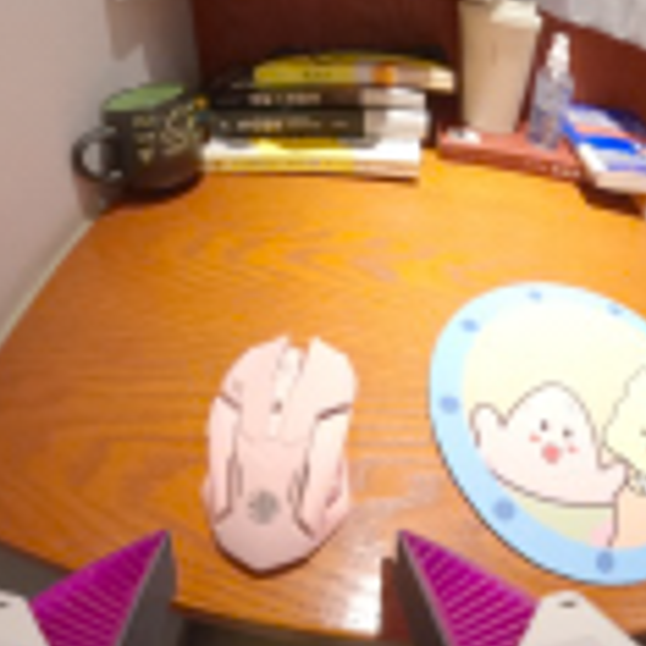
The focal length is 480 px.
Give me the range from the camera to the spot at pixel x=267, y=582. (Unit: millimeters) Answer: 192 mm.
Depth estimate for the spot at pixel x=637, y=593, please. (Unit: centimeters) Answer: 17.4 cm.
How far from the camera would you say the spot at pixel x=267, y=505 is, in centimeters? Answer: 18.8 cm.
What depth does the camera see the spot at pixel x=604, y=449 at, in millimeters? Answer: 236 mm.
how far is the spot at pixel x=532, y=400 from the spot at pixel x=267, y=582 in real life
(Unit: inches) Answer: 7.0 in.
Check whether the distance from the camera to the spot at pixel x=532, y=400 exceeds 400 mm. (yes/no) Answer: No.
